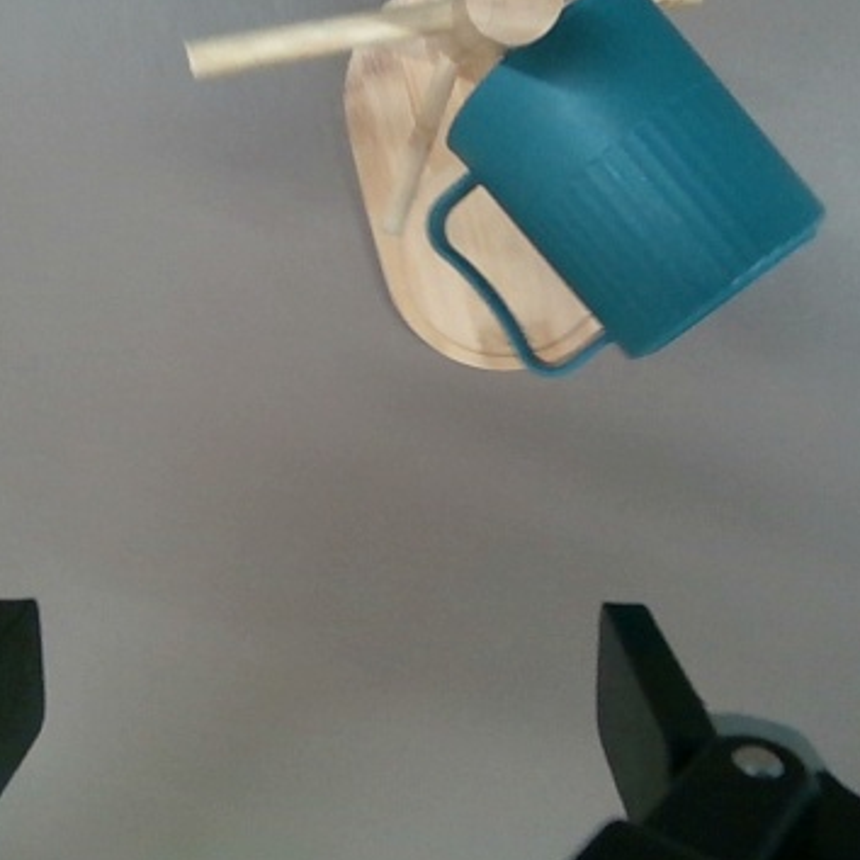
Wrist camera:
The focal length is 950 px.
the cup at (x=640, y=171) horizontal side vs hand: right
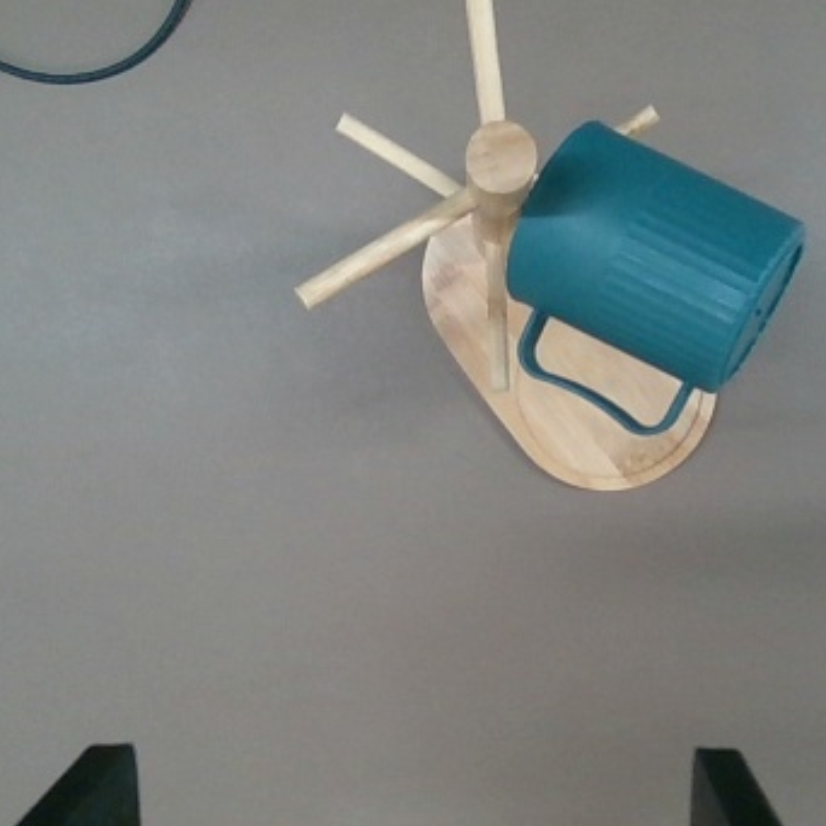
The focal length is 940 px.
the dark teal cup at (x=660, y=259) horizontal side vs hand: right
